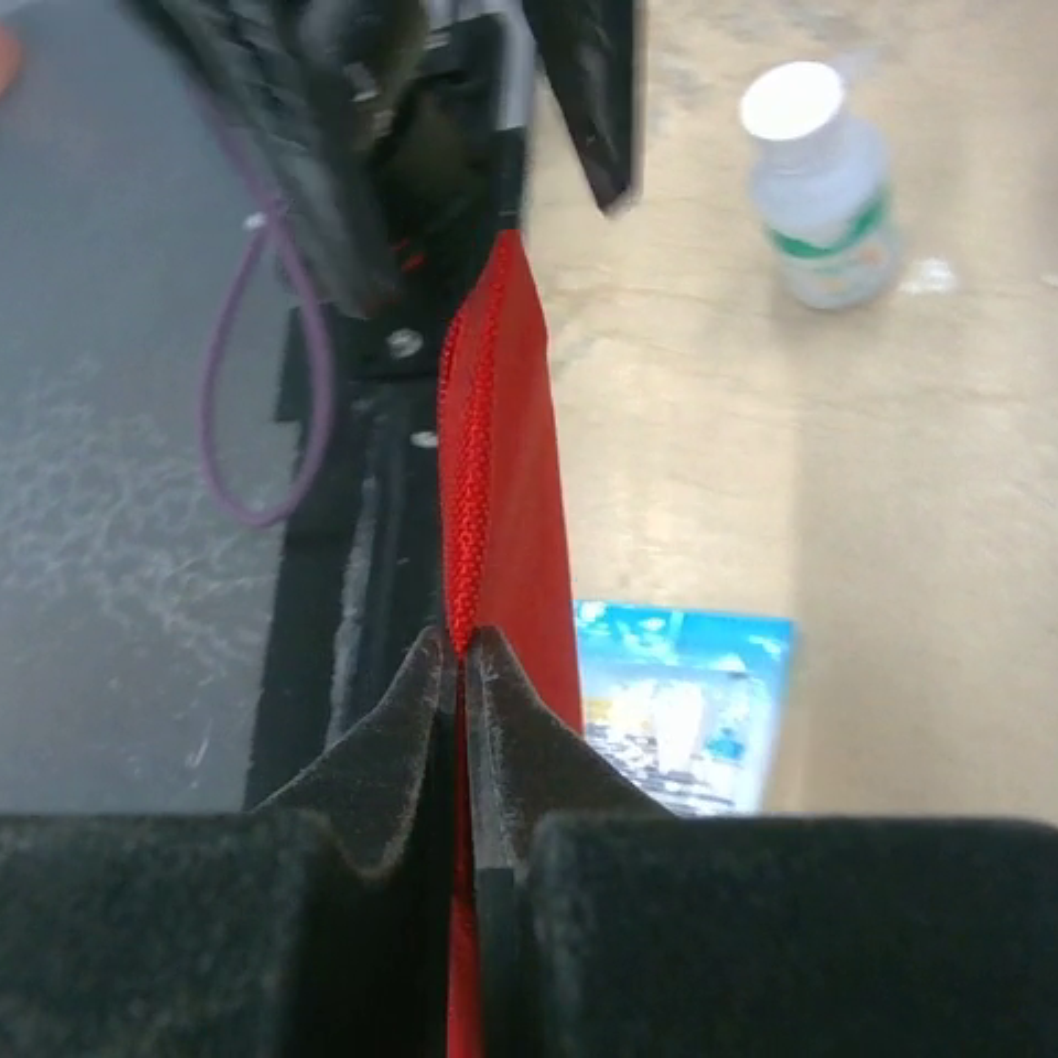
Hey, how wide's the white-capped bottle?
0.04 metres
